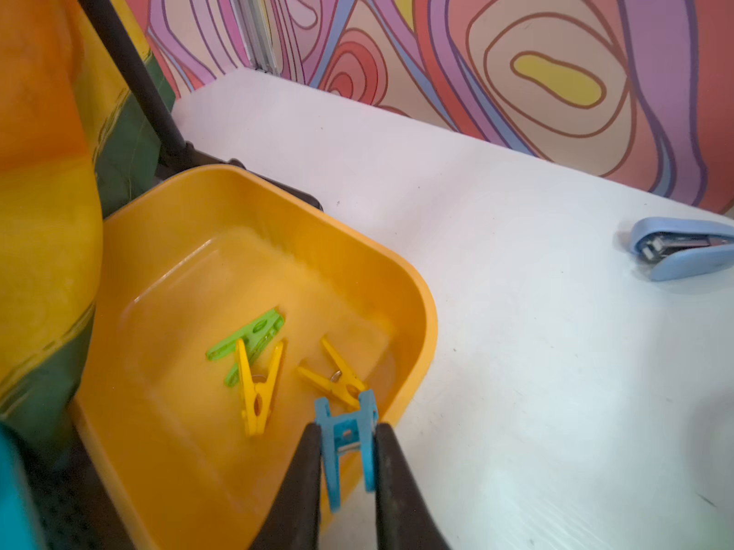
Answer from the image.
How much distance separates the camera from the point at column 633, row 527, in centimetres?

It's roughly 16.1 centimetres from the lens.

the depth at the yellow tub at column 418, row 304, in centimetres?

It's 17.3 centimetres away.

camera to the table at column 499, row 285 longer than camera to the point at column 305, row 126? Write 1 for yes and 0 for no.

0

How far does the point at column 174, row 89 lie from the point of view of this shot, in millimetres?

The depth is 512 millimetres.

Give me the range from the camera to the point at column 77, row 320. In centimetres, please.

Somewhere near 11.9 centimetres.

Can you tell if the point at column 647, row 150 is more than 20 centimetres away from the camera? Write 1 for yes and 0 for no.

1

